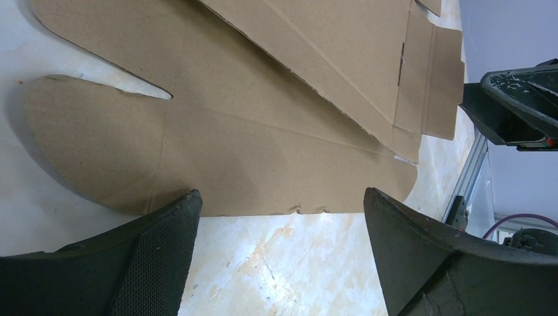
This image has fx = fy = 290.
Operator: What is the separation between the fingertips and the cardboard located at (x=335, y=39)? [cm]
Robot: about 13.3 cm
